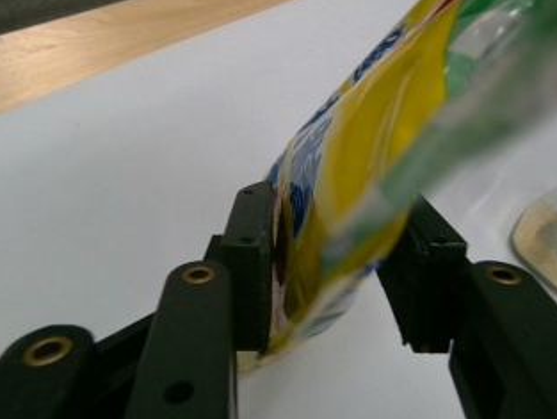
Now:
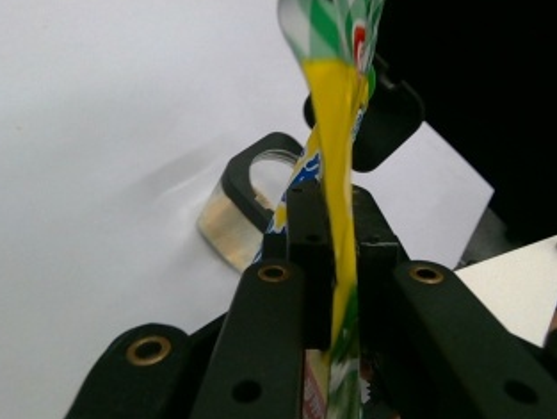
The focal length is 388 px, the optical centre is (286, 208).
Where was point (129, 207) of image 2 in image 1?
hidden
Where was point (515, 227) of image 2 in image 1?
out of view
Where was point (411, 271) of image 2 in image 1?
on the gripper
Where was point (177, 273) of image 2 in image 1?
hidden
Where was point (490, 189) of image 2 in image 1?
out of view
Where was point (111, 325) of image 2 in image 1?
hidden
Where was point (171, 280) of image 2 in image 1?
hidden
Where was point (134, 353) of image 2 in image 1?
on the gripper
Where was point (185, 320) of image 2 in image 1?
hidden
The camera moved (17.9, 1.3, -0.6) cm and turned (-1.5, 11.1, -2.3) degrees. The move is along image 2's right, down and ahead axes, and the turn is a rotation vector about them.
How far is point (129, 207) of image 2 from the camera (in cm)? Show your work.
Same point in image 1: hidden, so can't triangulate
Depth by eye ≈ 29.9 cm
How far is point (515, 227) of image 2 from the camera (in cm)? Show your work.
Same point in image 1: out of view, so can't triangulate
Depth by eye ≈ 140.4 cm
